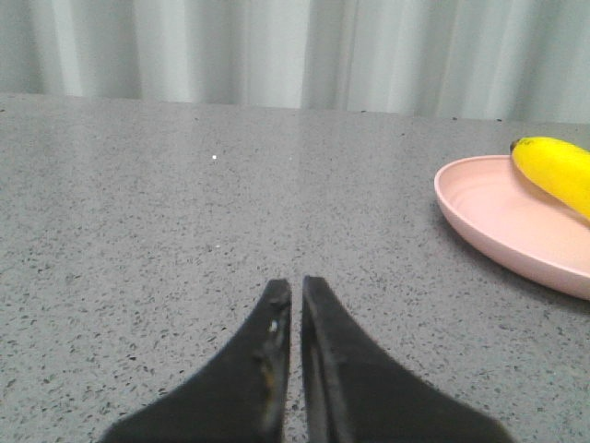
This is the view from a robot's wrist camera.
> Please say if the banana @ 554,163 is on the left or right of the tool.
Right
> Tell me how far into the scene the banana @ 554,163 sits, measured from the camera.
0.353 meters
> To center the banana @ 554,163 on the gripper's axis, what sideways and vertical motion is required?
Right 0.203 meters / down 0.024 meters
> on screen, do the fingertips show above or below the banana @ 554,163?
Below
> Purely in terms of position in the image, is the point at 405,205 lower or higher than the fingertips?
Higher
